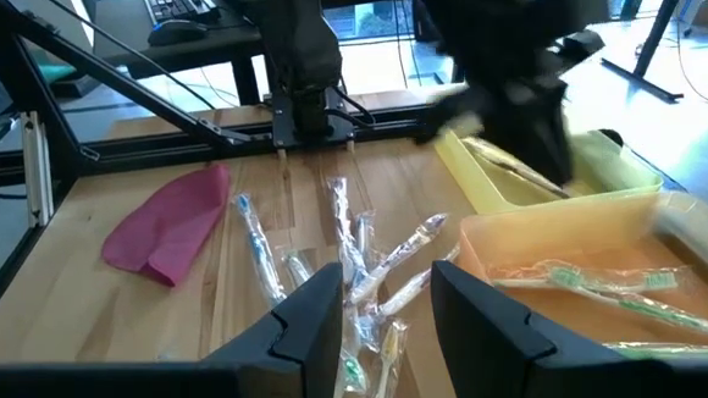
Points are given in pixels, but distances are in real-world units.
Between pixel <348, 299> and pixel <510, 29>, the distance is 25.9cm.
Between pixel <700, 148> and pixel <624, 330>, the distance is 241.0cm.
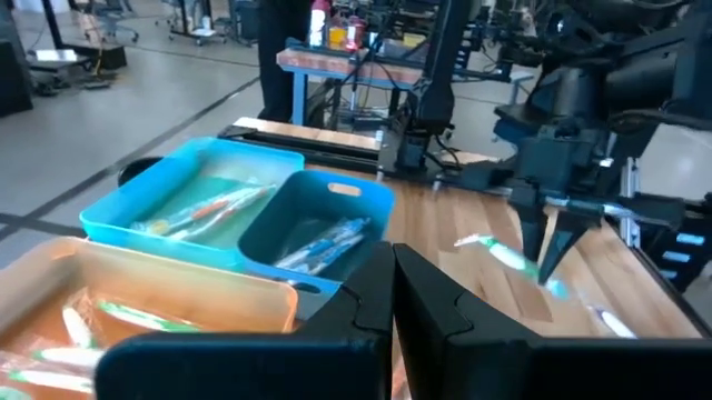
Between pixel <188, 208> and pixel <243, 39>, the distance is 592.0cm.
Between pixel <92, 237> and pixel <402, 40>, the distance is 177.9cm.
